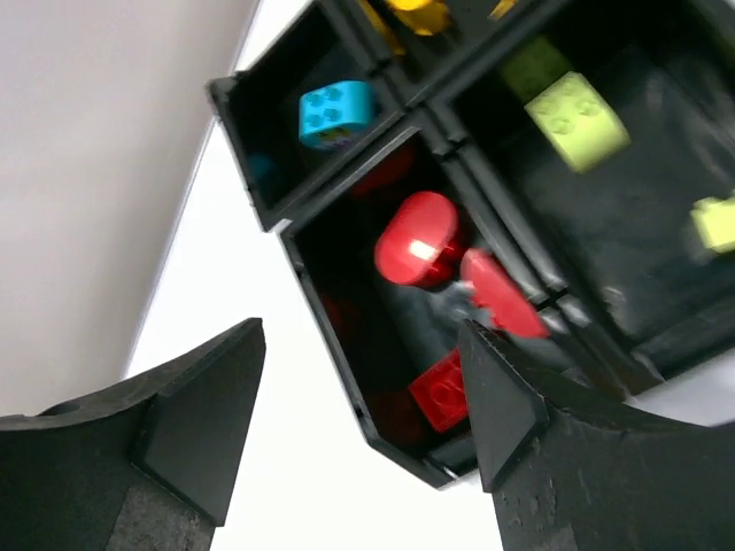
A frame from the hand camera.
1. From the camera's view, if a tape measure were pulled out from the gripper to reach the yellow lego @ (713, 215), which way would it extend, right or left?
right
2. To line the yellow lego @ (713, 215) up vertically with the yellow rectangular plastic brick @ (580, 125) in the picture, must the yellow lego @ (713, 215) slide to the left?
yes
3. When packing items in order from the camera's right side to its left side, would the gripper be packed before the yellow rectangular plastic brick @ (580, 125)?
no
